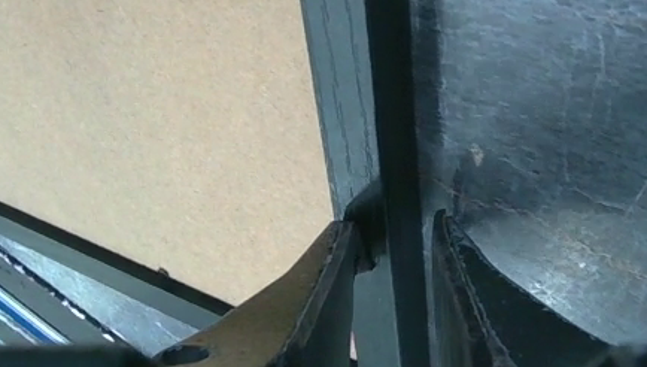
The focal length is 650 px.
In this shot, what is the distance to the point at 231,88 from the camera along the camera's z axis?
15.8cm

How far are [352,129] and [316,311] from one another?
0.178 ft

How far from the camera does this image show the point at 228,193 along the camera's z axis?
184mm

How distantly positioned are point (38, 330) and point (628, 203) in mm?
365

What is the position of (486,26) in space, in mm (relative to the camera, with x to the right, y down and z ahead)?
(31, -29, 117)

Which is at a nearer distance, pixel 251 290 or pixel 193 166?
pixel 193 166

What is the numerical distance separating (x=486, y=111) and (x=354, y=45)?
3.0cm

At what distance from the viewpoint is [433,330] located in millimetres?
178

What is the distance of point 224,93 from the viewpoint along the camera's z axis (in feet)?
0.525

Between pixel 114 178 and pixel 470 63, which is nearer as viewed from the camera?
pixel 470 63

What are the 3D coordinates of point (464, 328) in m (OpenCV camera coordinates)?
(0.018, 0.019, 0.082)

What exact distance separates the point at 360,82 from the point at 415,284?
0.060 meters

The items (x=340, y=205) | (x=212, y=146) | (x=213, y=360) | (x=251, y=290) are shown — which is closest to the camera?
(x=213, y=360)

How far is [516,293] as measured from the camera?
0.094 meters

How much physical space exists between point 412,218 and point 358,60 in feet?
0.147

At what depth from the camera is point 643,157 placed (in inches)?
4.44

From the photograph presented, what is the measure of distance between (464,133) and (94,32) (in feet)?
0.339

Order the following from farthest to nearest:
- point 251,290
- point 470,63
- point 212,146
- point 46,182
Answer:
point 46,182 > point 251,290 > point 212,146 > point 470,63

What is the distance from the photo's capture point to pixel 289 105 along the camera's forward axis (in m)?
0.150

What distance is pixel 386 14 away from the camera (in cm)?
12.1

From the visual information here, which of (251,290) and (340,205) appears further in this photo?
(251,290)

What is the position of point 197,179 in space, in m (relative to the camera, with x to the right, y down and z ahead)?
(-0.035, -0.001, 0.189)

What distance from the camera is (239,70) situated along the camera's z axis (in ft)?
0.500
